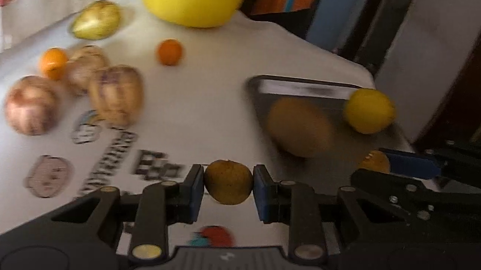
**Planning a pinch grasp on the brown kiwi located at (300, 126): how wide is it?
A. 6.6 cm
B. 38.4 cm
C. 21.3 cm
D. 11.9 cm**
A

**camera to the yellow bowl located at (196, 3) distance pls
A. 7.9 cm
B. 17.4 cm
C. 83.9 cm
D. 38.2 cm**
D

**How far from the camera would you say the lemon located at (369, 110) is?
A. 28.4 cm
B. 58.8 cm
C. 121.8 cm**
A

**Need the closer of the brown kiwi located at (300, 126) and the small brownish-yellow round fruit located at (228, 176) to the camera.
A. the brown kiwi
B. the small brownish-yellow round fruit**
B

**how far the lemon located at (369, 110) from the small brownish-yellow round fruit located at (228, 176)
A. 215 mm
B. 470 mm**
A

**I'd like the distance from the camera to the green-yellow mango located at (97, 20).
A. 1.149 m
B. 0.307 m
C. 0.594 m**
B

